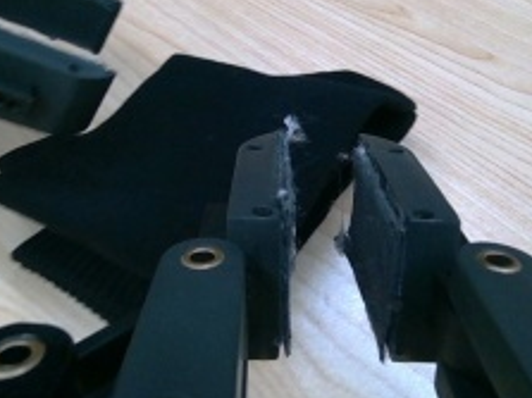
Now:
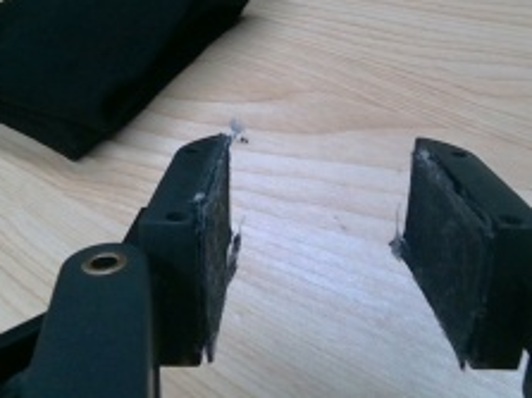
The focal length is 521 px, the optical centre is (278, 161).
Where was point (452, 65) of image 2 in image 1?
out of view
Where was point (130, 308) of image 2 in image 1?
on the gripper
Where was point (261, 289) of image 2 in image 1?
out of view
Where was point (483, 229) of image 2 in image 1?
on the gripper
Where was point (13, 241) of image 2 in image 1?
out of view
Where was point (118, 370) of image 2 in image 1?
on the gripper
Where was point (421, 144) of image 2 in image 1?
on the gripper
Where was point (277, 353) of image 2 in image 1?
out of view
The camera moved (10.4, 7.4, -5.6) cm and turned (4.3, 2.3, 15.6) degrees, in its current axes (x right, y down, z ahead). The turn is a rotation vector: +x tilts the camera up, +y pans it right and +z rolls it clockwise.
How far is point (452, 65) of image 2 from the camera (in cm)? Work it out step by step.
Same point in image 1: out of view, so can't triangulate
Depth ≈ 20.9 cm
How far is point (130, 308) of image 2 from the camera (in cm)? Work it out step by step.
Same point in image 1: it moves with the camera, so can't triangulate
Depth ≈ 6.2 cm
